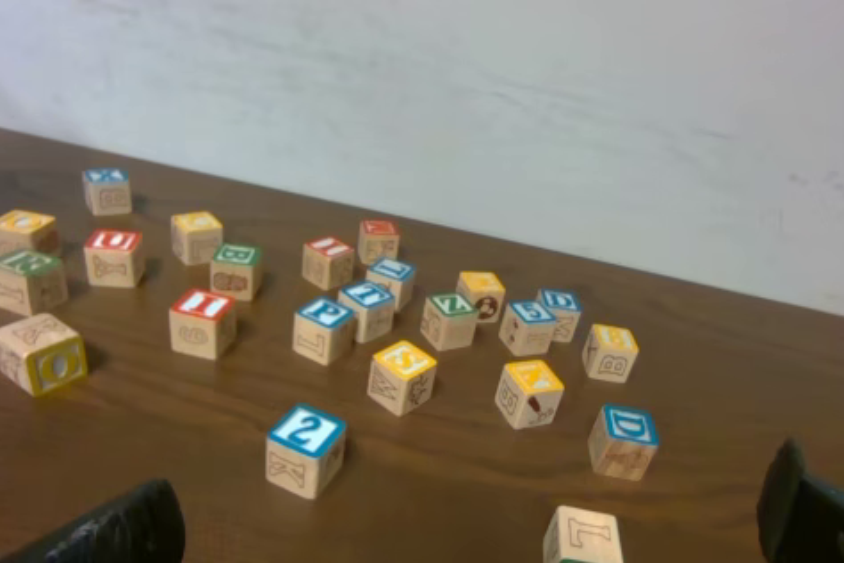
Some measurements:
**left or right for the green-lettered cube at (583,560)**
Right.

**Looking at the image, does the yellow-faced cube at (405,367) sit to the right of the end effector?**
No.

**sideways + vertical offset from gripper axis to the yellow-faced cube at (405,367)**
Left 3.7 centimeters, down 10.1 centimeters.

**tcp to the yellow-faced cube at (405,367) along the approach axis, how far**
23.3 centimeters.

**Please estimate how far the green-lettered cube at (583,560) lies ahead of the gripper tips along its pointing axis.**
12.0 centimeters.

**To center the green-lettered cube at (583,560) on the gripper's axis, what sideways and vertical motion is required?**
Right 5.3 centimeters, down 13.7 centimeters.

